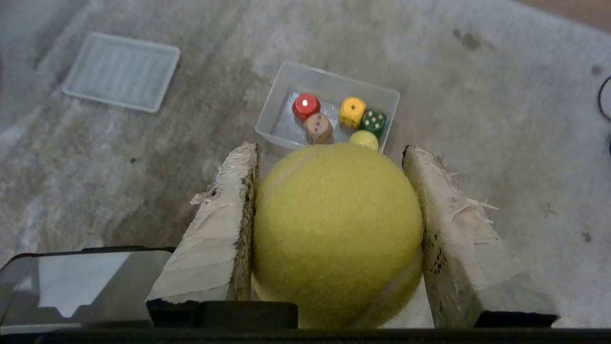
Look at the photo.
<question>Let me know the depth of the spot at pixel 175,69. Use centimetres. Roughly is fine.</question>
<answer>Approximately 77 cm</answer>
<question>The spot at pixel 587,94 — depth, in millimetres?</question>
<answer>Approximately 687 mm</answer>
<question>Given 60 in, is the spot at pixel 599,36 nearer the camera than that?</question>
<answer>Yes</answer>
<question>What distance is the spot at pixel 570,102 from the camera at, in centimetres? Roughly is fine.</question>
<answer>Approximately 68 cm</answer>
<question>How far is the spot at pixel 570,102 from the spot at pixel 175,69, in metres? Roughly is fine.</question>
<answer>Approximately 0.94 m</answer>
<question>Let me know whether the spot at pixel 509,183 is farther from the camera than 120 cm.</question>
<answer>No</answer>
